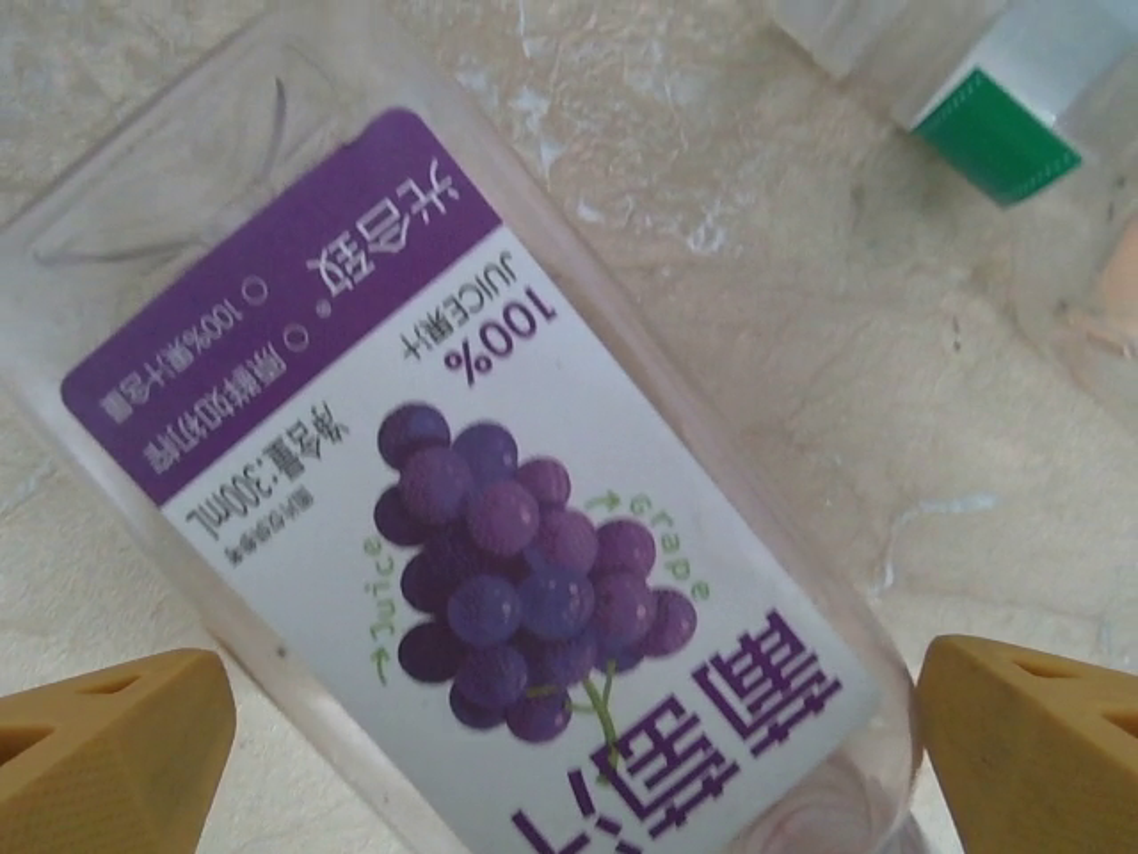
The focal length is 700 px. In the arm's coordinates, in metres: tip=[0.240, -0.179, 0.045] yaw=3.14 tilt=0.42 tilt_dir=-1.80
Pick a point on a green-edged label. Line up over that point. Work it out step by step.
Green-edged label: pixel (1005, 125)
Where the gripper would land: (550, 604)
Offset right in the image ≈ 0.060 m
Offset up in the image ≈ 0.075 m
Image right, in the arm's axes = (cos(yaw), sin(yaw)) = (cos(3.14), sin(3.14)) = (-1.000, 0.002)
Image up, in the arm's axes = (-sin(yaw), cos(yaw)) = (-0.002, -1.000)
Move = offset right * image right + offset up * image up = 0.060 * (-1.000, 0.002) + 0.075 * (-0.002, -1.000) = (-0.060, -0.075) m
New position = tip + move = (0.240, -0.179) + (-0.060, -0.075) = (0.180, -0.254) m
Length of the move = sqrt((-0.060)^2 + (-0.075)^2) = 0.096 m
Already lined up (within 0.02 m)? 0.096 >= 0.02, so no
